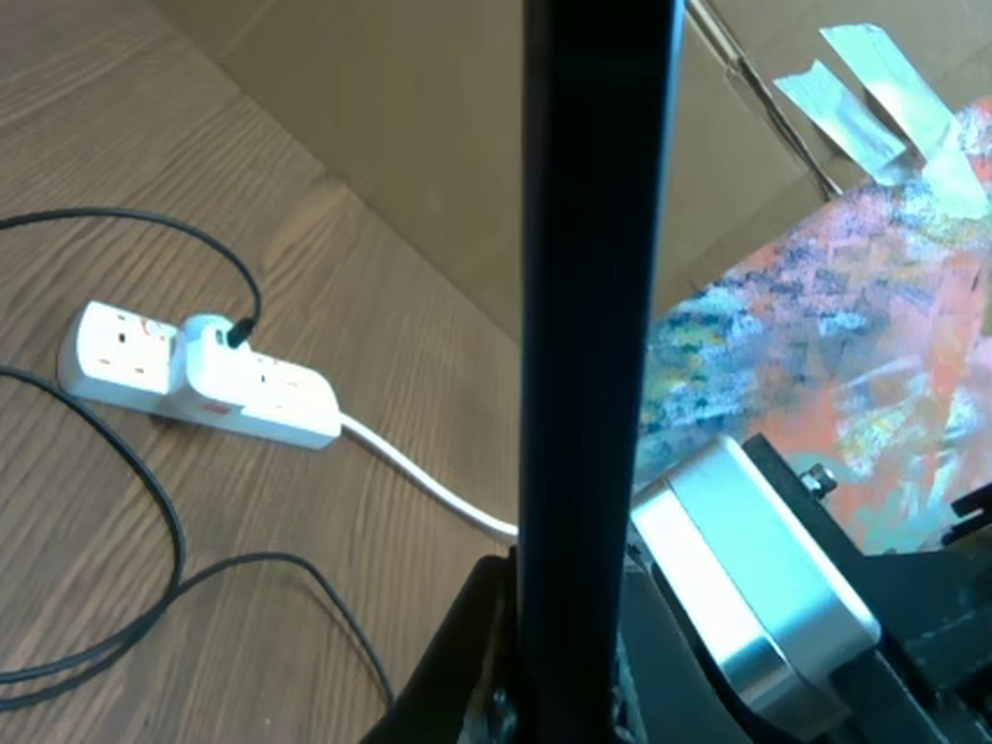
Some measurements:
the socket strip actual length: 8.0 inches.
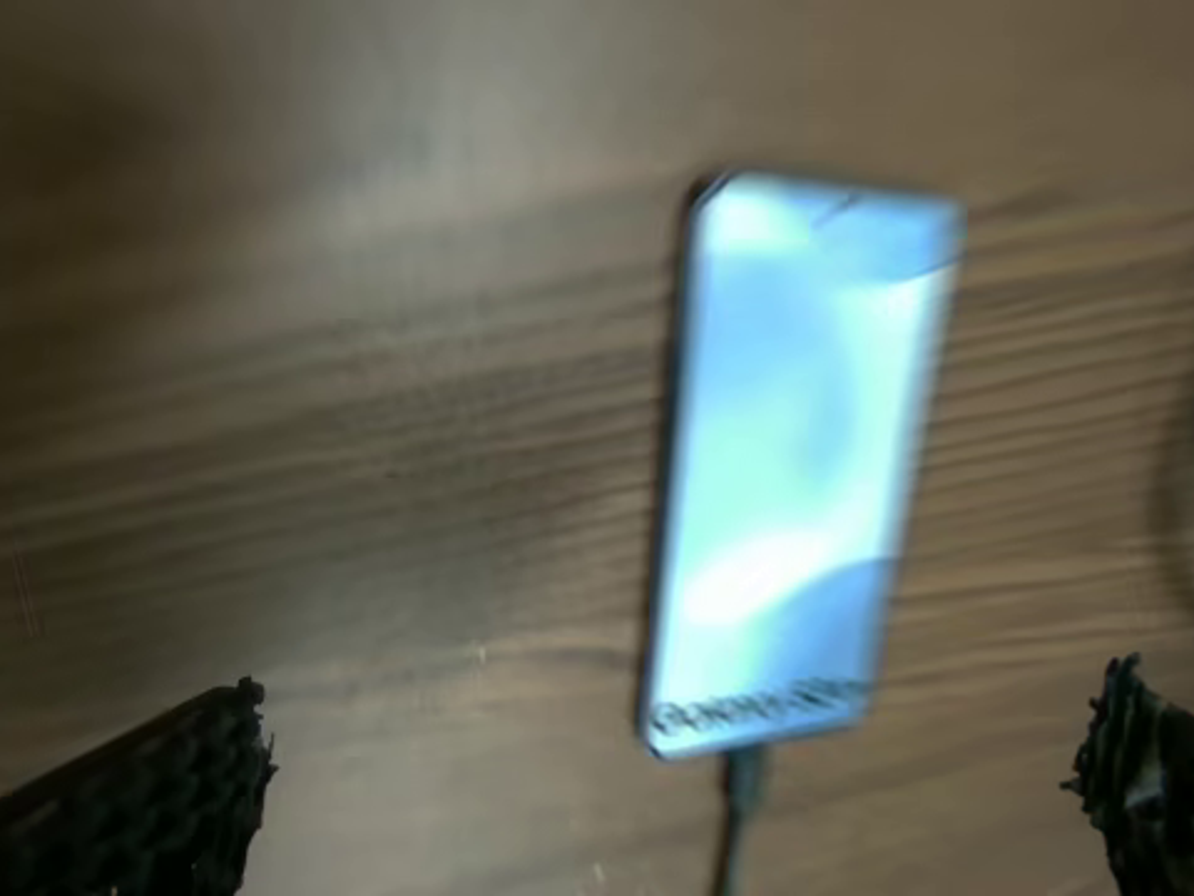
the phone actual length: 6.2 inches.
